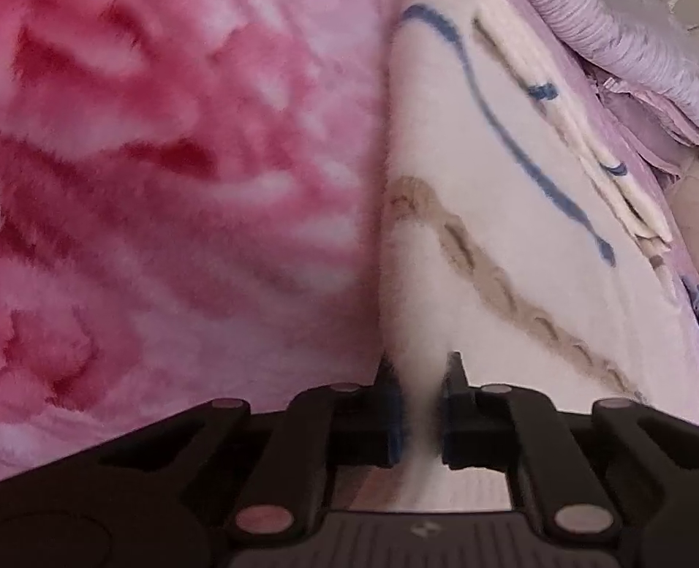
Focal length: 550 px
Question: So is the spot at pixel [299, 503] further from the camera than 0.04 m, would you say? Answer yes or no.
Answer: yes

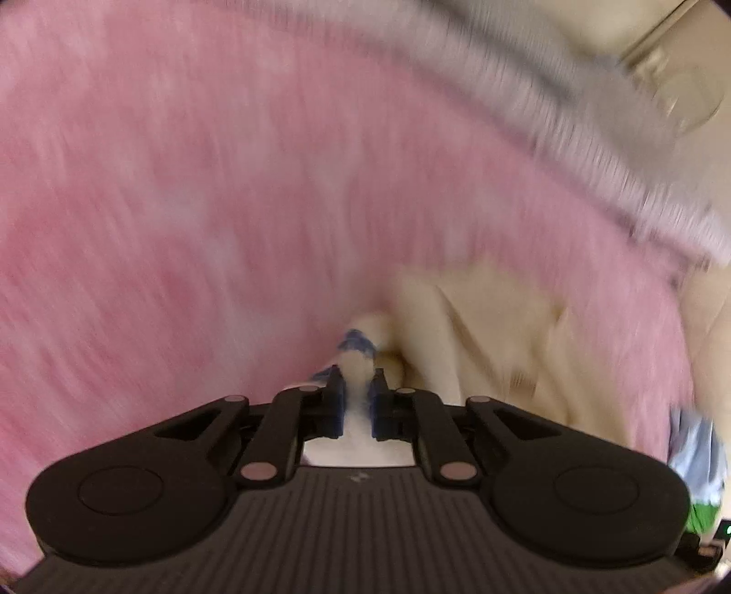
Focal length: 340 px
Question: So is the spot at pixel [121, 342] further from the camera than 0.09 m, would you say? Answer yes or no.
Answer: yes

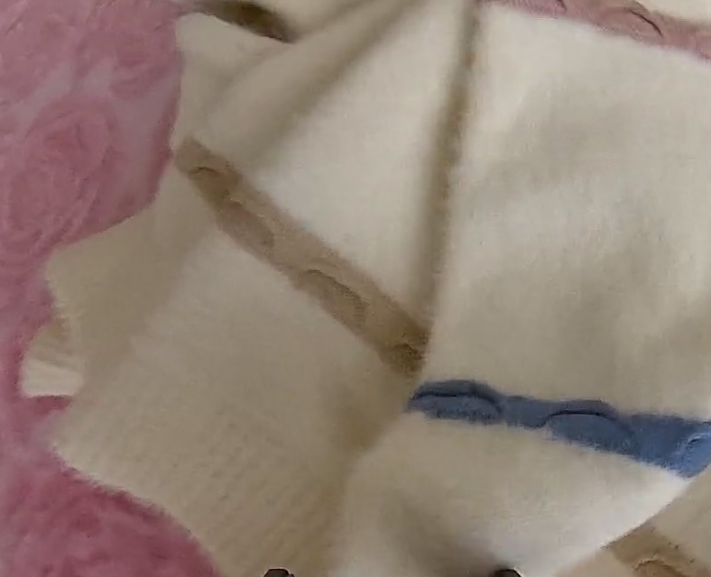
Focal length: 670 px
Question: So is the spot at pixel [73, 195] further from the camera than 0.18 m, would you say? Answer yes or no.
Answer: yes

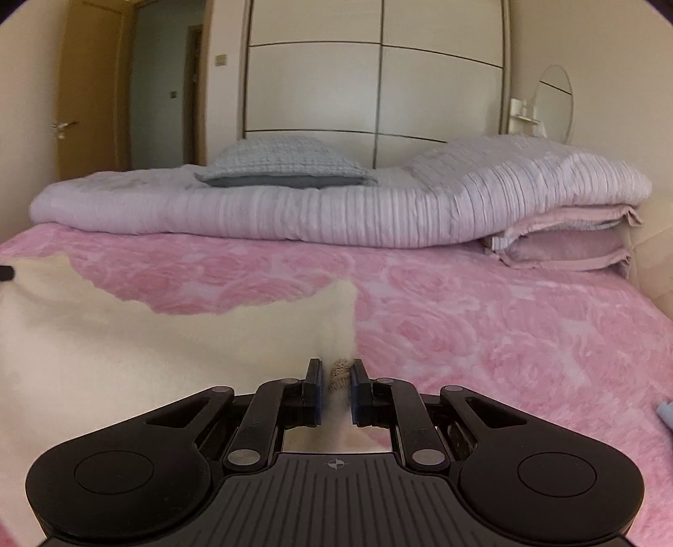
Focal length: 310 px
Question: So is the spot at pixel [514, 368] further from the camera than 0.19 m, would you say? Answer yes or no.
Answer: yes

